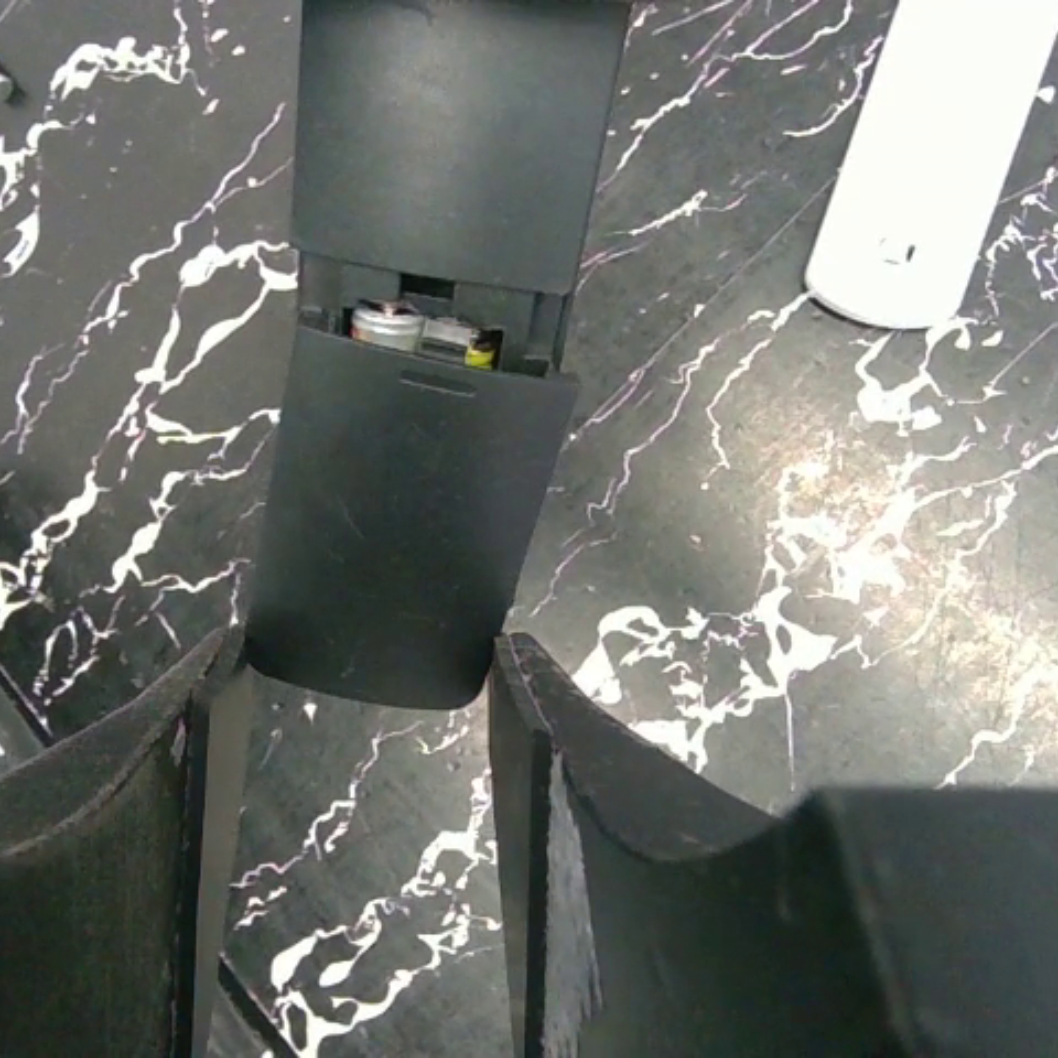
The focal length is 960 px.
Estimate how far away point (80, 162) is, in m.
0.397
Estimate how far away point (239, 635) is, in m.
0.142
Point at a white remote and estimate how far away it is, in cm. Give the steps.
Pixel: (966, 49)
Opposite edges: (856, 124), (1005, 176)
Size in the image = √((1005 − 856)² + (176 − 124)²) = 158 px
Physical size ≈ 4.6 cm
Depth = focal length × physical size ÷ size in the image = 960 × 4.6 ÷ 158 = 27.9 cm
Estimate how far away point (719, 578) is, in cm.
31.8
